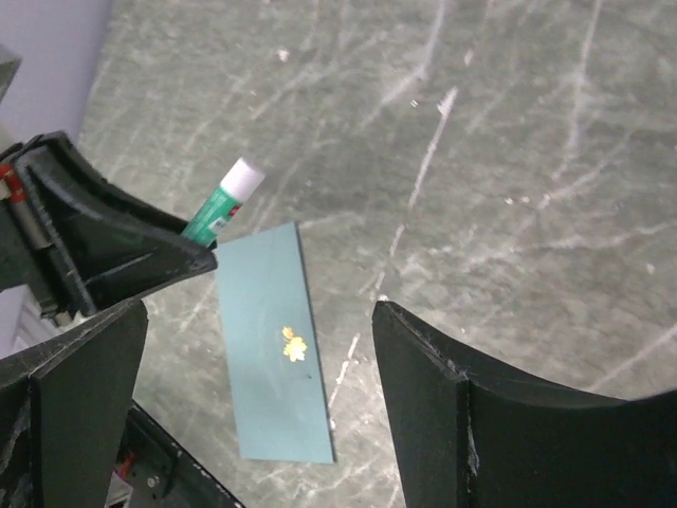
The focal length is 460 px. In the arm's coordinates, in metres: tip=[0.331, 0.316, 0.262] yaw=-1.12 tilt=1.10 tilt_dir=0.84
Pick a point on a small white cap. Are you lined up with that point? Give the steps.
Small white cap: at (242, 179)
Going straight down, the gripper lands at: (468, 301)
Gap right in the picture ≈ -0.082 m
Gap up in the picture ≈ 0.072 m
Picture right, in the arm's axes = (cos(yaw), sin(yaw)) = (cos(-1.12), sin(-1.12)) = (0.436, -0.900)
Picture up, in the arm's axes = (-sin(yaw), cos(yaw)) = (0.900, 0.436)
Move = gap right · picture right + gap up · picture up = -0.082 · (0.436, -0.900) + 0.072 · (0.900, 0.436) = (0.029, 0.105) m
Target = tip + move = (0.331, 0.316) + (0.029, 0.105) = (0.360, 0.421) m
Length of the move = √(0.029² + 0.105²) = 0.109 m
Lined up (within 0.02 m)? 0.109 ≥ 0.02, so no
